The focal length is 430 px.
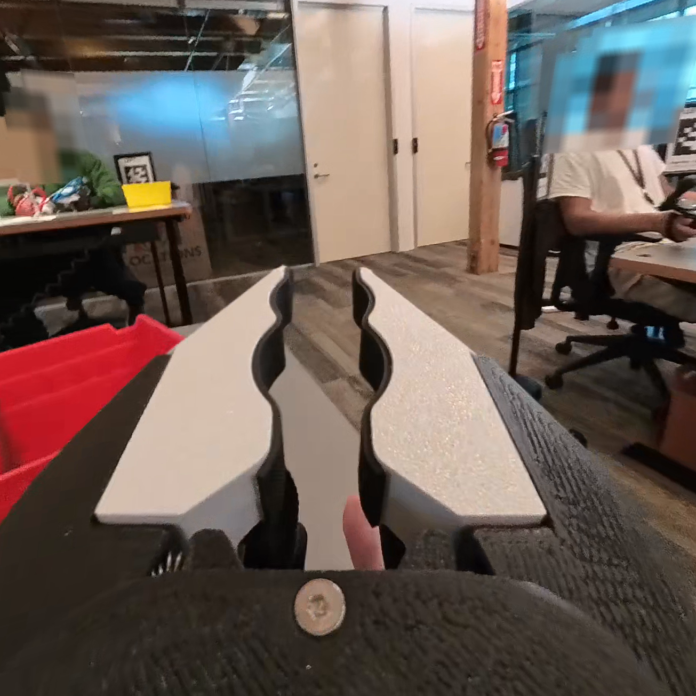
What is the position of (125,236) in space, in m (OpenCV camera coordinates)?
(-0.933, -0.477, 1.712)

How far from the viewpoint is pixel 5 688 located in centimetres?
4.6

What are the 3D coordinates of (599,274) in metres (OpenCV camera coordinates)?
(0.944, -0.288, 1.655)

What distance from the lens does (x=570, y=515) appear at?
6.8 centimetres

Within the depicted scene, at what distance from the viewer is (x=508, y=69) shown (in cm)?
478.9

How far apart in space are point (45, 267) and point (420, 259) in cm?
335.1

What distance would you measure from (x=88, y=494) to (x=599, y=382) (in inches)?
87.13

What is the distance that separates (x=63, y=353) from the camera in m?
0.408

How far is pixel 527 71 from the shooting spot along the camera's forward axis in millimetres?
4750

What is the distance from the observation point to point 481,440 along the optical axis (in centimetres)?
7.8

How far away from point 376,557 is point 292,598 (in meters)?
0.137

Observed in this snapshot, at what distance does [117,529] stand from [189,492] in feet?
0.035

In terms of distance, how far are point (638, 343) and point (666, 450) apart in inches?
20.46

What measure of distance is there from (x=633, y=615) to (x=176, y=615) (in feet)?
0.181

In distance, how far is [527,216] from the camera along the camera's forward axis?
1.705 m

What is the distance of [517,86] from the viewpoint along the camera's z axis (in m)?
4.796

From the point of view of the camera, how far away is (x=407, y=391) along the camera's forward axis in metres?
0.087

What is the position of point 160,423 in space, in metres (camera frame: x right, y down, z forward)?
(-0.035, 0.013, 0.079)
